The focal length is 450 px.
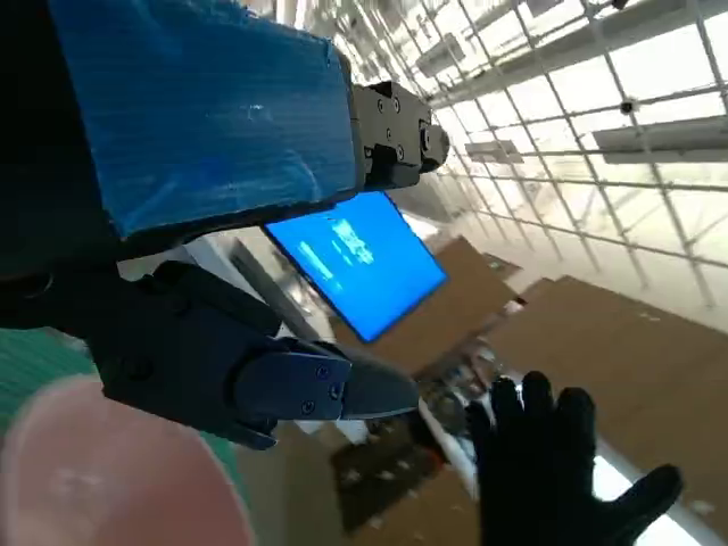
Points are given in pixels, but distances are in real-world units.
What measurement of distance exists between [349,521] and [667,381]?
1.931 m

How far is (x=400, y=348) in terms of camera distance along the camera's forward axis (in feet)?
12.704

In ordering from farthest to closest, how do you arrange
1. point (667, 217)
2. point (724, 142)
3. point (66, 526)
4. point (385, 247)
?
1. point (667, 217)
2. point (724, 142)
3. point (385, 247)
4. point (66, 526)

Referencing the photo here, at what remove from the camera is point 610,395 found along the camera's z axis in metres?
2.286

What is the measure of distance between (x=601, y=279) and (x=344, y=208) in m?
3.281

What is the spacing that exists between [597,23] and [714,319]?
1.988 m

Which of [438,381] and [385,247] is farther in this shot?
[438,381]

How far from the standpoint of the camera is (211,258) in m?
1.027

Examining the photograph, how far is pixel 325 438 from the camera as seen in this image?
3570 mm

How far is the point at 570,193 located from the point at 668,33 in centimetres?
179.3

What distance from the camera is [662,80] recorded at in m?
2.301

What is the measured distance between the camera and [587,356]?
2594mm

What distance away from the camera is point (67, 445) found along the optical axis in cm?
29.8

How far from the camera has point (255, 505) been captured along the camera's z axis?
6.722 feet

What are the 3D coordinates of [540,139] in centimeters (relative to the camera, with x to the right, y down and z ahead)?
(147.4, -113.0, 367.1)

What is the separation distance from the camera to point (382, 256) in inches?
54.37

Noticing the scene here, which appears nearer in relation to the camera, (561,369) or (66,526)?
(66,526)

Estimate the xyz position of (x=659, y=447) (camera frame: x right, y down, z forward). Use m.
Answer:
(1.298, 0.752, 1.933)

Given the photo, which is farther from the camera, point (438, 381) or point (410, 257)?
point (438, 381)

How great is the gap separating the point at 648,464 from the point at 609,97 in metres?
2.126

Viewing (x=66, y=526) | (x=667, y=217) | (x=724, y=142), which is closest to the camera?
(x=66, y=526)

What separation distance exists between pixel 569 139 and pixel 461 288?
1.497 metres

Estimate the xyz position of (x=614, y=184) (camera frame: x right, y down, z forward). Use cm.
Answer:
(180.0, -65.0, 316.0)
